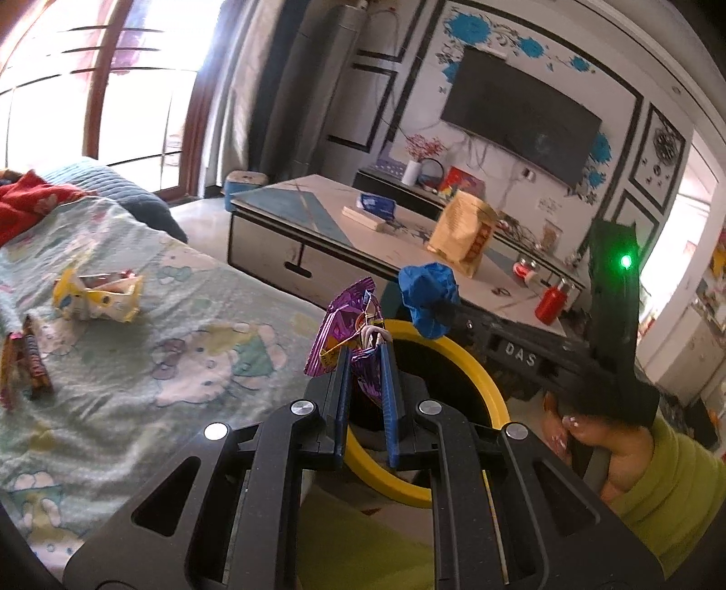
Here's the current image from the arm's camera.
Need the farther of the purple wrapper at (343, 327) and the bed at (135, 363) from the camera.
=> the bed
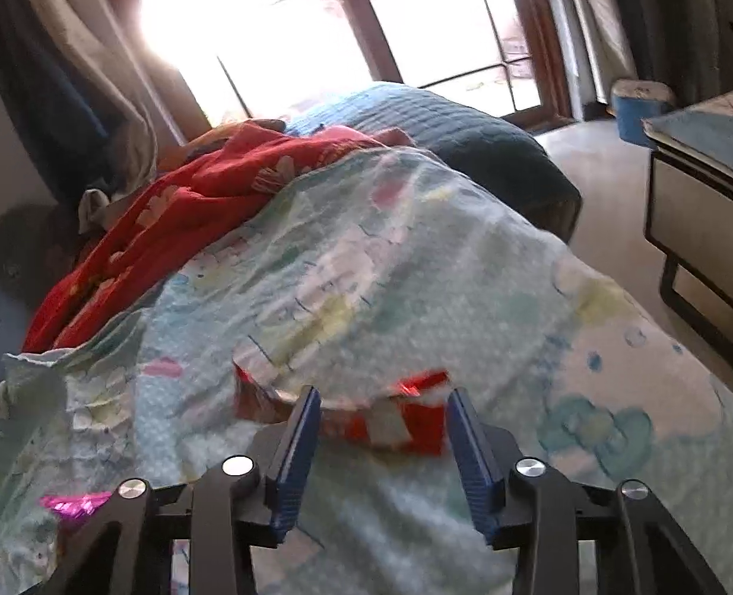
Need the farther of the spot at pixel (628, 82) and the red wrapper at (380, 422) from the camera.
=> the spot at pixel (628, 82)
